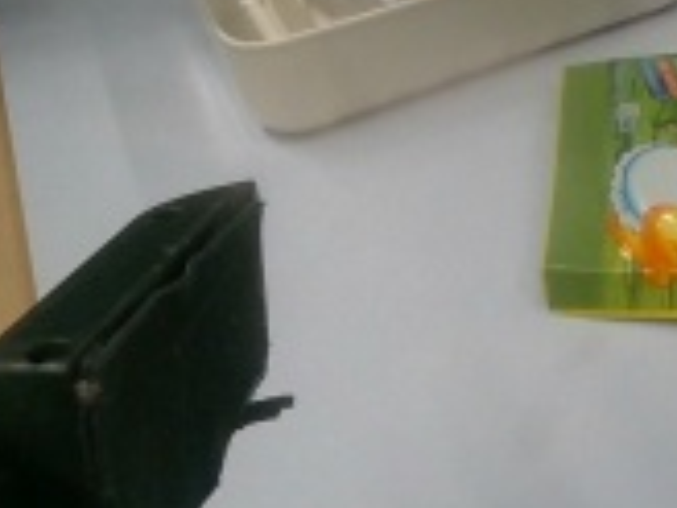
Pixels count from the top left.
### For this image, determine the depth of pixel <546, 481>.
24.3 centimeters

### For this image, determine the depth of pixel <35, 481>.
7.0 centimeters

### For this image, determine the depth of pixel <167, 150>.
39.5 centimeters

